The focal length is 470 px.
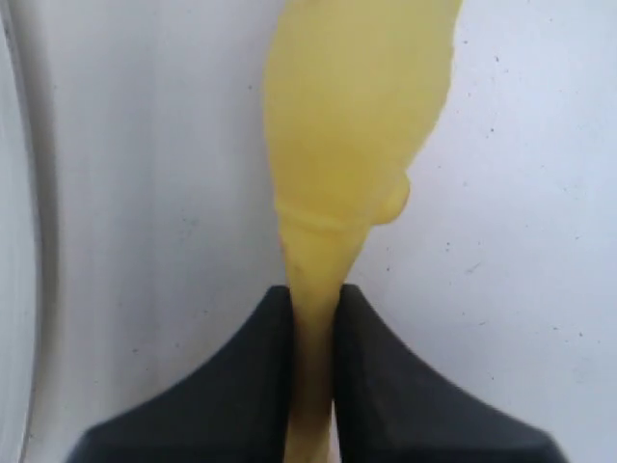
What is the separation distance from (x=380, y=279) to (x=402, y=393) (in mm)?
77

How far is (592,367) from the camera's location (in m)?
0.144

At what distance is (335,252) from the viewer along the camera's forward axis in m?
0.105

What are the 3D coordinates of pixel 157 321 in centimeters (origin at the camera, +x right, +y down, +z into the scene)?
(-5.0, 3.6, 15.9)

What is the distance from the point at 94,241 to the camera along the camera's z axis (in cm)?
15.4

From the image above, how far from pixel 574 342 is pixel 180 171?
0.422 feet

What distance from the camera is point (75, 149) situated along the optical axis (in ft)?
0.479

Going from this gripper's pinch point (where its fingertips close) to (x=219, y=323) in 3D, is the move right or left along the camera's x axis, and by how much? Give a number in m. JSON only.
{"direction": "left", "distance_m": 0.030}

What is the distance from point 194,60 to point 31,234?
7.8 centimetres

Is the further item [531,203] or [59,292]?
[59,292]

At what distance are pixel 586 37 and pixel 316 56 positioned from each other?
0.251ft

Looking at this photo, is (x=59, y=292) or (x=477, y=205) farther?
(x=59, y=292)

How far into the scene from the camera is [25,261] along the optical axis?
0.513 feet

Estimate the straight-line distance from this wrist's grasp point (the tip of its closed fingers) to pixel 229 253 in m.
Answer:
0.044

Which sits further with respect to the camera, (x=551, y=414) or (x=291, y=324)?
(x=551, y=414)

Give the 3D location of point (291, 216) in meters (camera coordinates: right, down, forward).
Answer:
(-0.003, 0.001, 0.103)

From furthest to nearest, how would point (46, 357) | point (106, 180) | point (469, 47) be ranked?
point (46, 357), point (106, 180), point (469, 47)

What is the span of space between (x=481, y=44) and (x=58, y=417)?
0.187 meters

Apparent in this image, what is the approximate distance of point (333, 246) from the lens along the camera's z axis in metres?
0.105

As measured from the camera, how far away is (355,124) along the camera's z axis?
93 millimetres

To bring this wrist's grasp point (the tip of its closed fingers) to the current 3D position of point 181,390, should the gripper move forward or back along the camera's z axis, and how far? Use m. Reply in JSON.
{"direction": "back", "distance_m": 0.051}

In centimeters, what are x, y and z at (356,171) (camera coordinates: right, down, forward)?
(1.0, -0.8, 9.8)

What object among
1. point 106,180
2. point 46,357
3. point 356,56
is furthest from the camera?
point 46,357

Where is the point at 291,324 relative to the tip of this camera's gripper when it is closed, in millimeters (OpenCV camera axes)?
(-5, -9, -17)

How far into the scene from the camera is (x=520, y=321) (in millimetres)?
143

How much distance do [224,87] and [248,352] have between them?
8.1 centimetres

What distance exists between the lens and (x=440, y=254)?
14.1 centimetres
